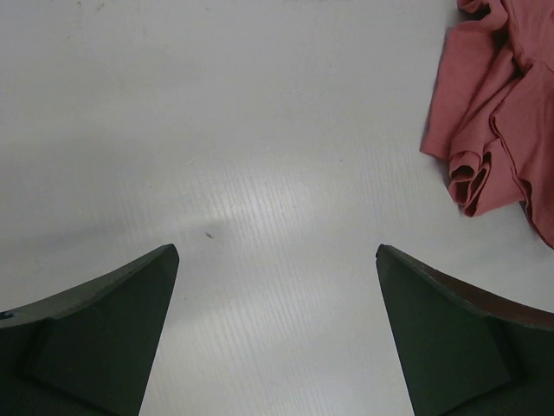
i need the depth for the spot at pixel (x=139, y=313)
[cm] Somewhere near 11.1 cm.
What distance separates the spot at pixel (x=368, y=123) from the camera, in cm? I'd say 31.2 cm.
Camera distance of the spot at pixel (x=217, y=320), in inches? The camera is 10.4 in from the spot at pixel (x=217, y=320).
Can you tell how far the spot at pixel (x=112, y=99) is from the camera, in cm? Its depth is about 23.3 cm.
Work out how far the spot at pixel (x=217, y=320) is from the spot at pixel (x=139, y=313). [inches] It's about 6.3 in.
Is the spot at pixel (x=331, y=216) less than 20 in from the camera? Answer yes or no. yes
